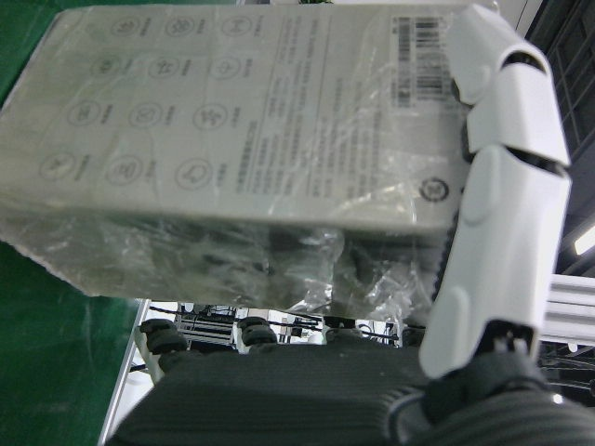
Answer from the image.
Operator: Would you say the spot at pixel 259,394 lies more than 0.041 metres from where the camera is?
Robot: Yep
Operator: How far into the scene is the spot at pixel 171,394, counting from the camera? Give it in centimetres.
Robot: About 9.0 centimetres
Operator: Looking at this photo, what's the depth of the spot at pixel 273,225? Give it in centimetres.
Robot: About 10.8 centimetres
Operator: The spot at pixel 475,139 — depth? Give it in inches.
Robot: About 3.7 inches
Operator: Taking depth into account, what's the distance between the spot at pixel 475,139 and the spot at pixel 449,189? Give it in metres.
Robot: About 0.015 metres
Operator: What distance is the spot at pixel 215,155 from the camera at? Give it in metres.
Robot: About 0.116 metres
